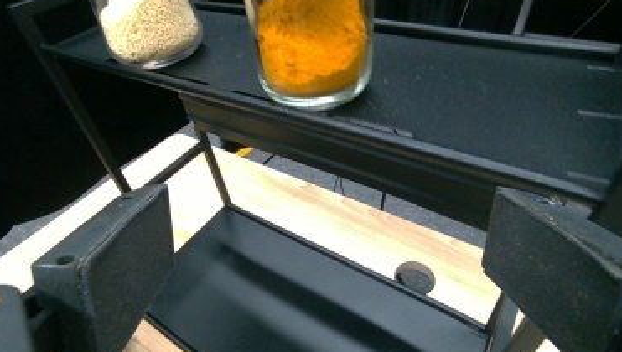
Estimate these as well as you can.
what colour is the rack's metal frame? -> black
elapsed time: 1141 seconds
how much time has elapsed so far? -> 1141 seconds have elapsed.
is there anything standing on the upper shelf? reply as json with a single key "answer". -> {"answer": "yes"}
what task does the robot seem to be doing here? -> it looks like the gripper is working at a small rack, perhaps to pick up or place a spice jar.
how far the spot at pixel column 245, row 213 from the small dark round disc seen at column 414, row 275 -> 237 mm
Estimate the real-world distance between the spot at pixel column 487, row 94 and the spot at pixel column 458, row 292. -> 305 mm
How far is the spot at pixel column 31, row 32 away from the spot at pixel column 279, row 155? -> 233 mm
